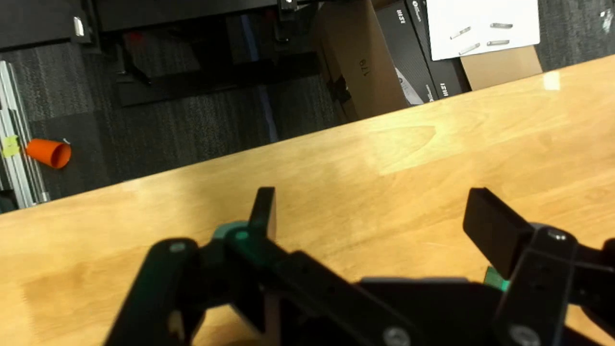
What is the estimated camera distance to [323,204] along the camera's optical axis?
42.3 cm

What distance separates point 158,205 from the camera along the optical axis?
15.59 inches

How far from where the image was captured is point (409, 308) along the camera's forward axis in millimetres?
87

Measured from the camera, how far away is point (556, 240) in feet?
0.373

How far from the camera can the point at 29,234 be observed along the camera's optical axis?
378 mm

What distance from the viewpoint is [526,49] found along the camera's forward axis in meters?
1.008

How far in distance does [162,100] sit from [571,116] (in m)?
1.058

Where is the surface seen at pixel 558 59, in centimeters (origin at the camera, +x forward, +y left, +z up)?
(121.6, -85.9, 39.5)

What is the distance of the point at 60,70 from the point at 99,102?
0.476 ft

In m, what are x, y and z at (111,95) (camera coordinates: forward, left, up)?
(1.105, 0.620, 0.247)

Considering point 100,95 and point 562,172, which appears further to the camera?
point 100,95

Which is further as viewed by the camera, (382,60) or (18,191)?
(18,191)

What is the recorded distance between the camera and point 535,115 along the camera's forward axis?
45.9 centimetres

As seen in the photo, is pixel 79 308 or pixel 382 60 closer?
pixel 79 308

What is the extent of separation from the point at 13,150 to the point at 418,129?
3.740ft

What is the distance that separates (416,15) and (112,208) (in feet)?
3.027

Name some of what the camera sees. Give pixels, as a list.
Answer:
- green block (493, 279)

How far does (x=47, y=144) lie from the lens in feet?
3.396
